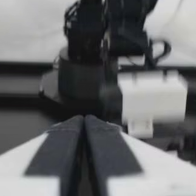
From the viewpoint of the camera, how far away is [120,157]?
0.08 metres

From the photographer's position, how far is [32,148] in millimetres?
84

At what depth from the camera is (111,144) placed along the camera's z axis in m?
0.09

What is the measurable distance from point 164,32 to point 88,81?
1.116ft

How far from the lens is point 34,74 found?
0.86m

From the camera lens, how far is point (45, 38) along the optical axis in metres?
0.99

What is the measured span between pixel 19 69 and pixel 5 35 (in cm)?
14.2

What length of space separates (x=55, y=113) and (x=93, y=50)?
0.14 metres

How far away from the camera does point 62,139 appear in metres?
0.09

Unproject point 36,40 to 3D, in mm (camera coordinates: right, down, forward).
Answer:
(-157, -148, 993)

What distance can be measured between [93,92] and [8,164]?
66.2cm

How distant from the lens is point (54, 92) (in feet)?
2.47

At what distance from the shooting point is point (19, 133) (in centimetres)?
65.9

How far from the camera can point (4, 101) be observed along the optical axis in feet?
2.46

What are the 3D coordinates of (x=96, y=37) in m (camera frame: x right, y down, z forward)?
(-0.003, -0.109, 0.699)

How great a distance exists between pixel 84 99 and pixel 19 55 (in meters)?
0.34

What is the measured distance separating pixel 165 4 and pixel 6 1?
0.38 meters

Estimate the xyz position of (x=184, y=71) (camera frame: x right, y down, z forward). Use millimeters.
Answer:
(199, -60, 903)
